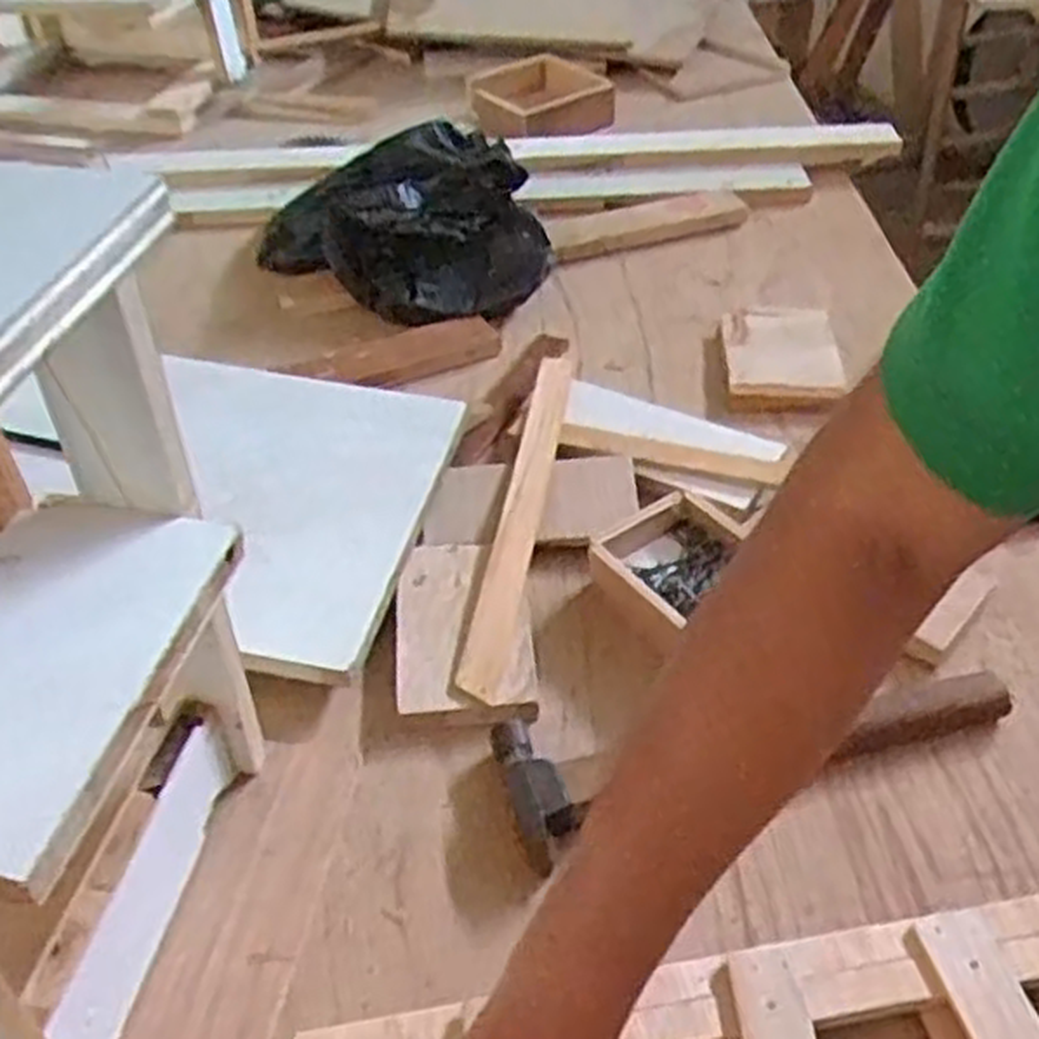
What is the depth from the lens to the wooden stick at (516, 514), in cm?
76.5
